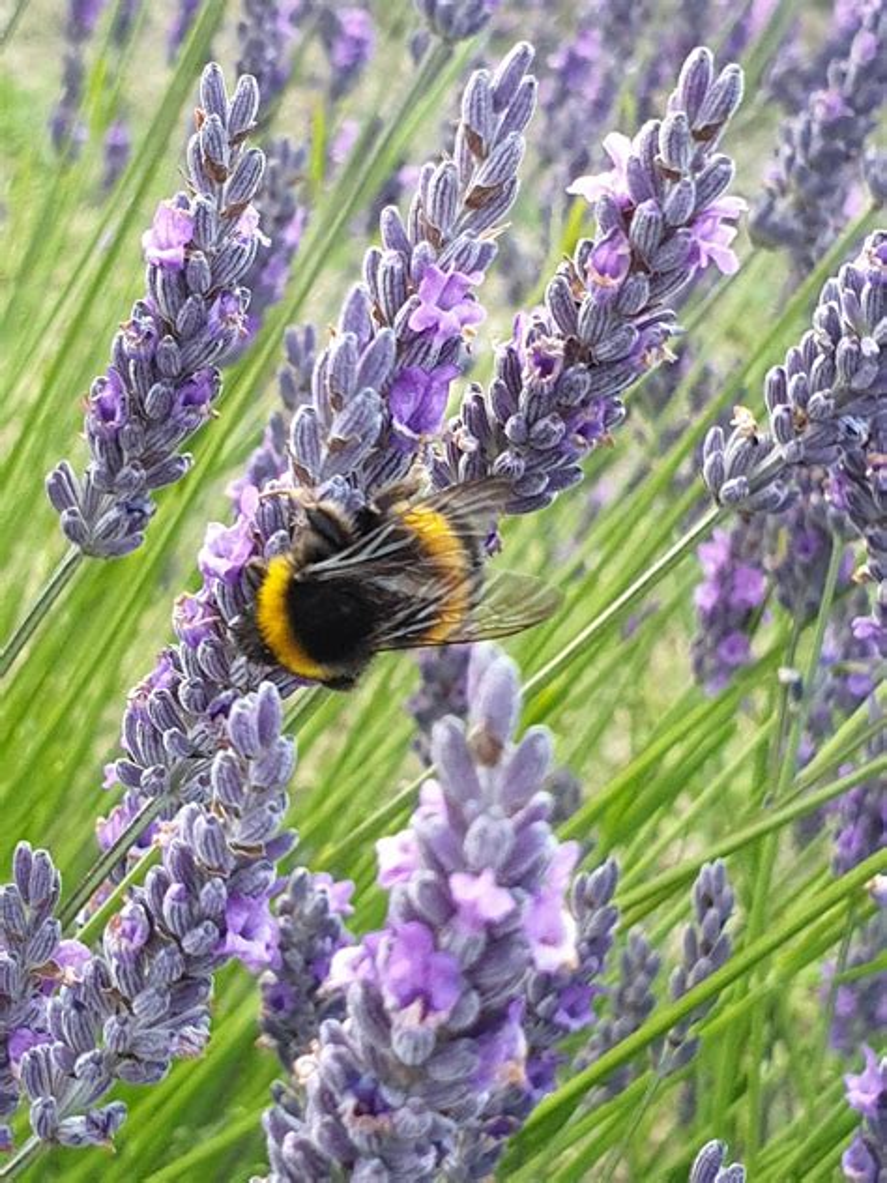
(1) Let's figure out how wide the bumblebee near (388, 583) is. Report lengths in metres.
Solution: about 0.01 metres
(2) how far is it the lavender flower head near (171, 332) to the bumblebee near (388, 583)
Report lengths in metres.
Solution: about 0.02 metres
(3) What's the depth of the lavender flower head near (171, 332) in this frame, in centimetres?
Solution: about 16 centimetres
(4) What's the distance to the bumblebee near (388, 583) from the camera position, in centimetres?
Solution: about 16 centimetres
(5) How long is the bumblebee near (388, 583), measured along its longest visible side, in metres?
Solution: about 0.02 metres
